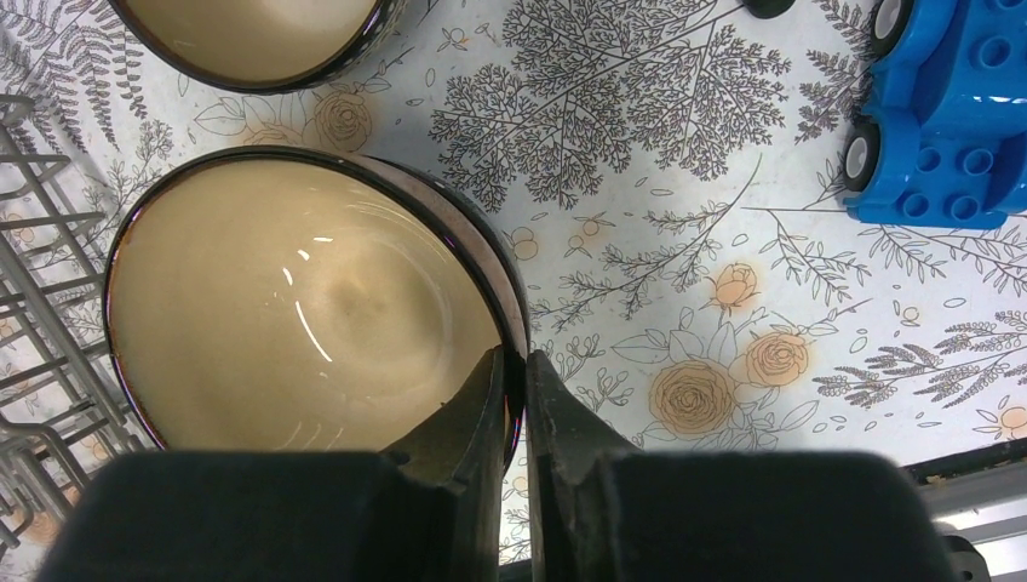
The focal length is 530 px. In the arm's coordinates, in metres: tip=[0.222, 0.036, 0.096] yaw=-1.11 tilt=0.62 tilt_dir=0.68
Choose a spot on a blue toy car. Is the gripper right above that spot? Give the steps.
Blue toy car: at (946, 109)
Where the gripper would land: (550, 282)
Gap right in the picture ~ 0.132 m
Gap up in the picture ~ 0.070 m
Picture right, in the arm's axes = (cos(yaw), sin(yaw)) = (cos(-1.11), sin(-1.11)) = (0.445, -0.896)
Picture up, in the arm's axes = (-sin(yaw), cos(yaw)) = (0.896, 0.445)
Move = gap right * picture right + gap up * picture up = 0.132 * (0.445, -0.896) + 0.070 * (0.896, 0.445) = (0.121, -0.087) m
Target = tip + move = (0.222, 0.036) + (0.121, -0.087) = (0.343, -0.051) m
Distance to move = sqrt(0.121**2 + (-0.087)**2) = 0.149 m
Lined up (within 0.02 m)? 0.149 >= 0.02, so no
